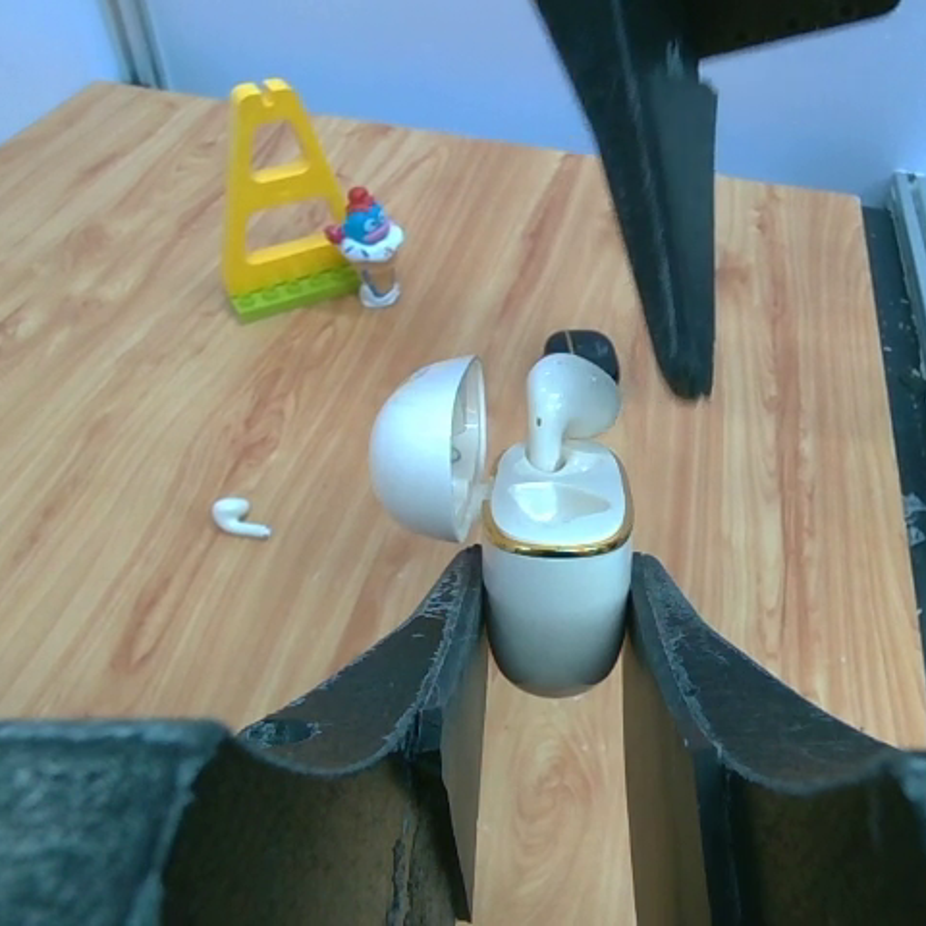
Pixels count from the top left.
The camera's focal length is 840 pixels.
The along-axis distance from the fingertips to the white stemmed earbud at (573, 394) works out to 2.5 centimeters.
Relative to the jaws, the side-to-side position of the white stemmed earbud at (573, 394) is 0.2 centimeters to the right.
